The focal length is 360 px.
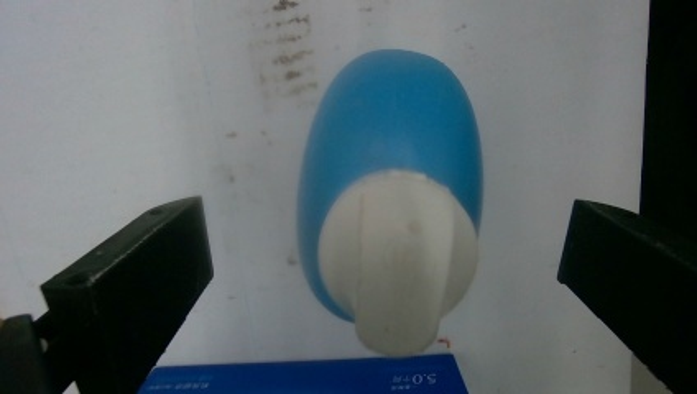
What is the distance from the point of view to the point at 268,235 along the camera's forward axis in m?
0.268

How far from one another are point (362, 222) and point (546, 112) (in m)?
0.231

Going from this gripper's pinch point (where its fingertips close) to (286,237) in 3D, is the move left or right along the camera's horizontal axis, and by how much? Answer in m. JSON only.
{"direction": "left", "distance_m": 0.056}

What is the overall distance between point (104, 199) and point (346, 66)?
20.6 centimetres

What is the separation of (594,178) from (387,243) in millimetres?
252

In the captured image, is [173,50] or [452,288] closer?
[452,288]

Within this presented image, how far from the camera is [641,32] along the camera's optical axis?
23.3 cm

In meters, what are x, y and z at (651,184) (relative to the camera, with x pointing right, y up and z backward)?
(0.216, 0.009, -0.252)

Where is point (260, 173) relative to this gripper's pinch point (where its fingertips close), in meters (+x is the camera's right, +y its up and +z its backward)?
(-0.074, 0.025, -0.146)

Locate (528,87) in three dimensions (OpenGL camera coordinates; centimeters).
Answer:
(12.3, 7.5, -24.2)

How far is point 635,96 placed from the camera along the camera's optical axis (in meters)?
0.241

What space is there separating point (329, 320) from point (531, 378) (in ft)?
0.555

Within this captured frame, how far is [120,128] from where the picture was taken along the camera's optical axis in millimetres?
258

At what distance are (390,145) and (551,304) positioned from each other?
25.5 cm

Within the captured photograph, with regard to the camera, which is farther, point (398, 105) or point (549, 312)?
point (549, 312)

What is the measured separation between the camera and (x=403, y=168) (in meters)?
0.079

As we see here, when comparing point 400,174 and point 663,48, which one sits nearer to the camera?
point 400,174

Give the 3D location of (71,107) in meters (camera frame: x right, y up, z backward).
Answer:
(-0.201, 0.065, -0.256)

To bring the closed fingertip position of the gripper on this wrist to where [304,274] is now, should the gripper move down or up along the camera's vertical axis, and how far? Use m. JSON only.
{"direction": "down", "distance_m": 0.052}

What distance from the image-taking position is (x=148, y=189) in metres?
0.265

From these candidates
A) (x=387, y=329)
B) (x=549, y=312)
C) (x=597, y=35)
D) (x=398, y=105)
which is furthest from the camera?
(x=549, y=312)

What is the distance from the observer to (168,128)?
256mm

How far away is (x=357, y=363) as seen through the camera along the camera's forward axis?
27.8 centimetres

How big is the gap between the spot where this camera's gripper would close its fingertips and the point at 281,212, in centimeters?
16.2

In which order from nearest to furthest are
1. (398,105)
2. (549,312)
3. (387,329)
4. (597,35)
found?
(387,329)
(398,105)
(597,35)
(549,312)

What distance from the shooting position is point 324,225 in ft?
0.250

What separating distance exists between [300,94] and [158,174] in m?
0.121
